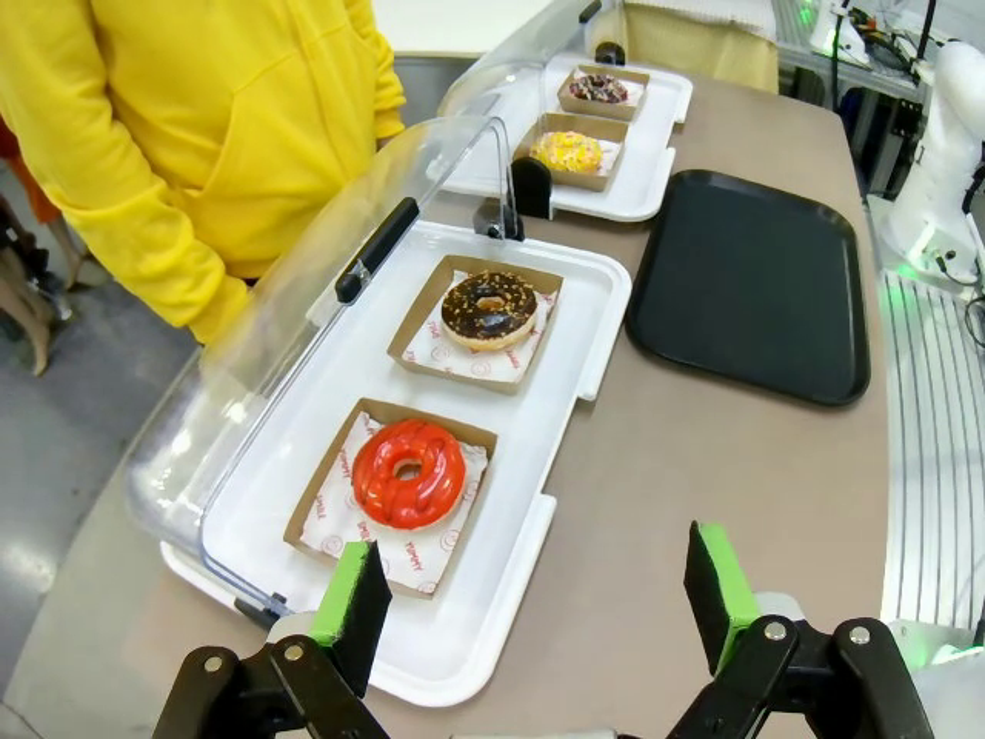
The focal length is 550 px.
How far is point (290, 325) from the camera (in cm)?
33.5
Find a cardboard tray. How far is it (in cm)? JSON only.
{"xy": [545, 284], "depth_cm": 55.8}
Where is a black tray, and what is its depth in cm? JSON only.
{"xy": [747, 291], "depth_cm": 56.3}
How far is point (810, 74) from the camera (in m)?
1.598
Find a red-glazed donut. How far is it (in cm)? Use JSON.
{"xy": [402, 504], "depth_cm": 41.3}
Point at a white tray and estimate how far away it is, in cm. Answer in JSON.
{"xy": [439, 642], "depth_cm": 38.1}
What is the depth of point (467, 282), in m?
0.549
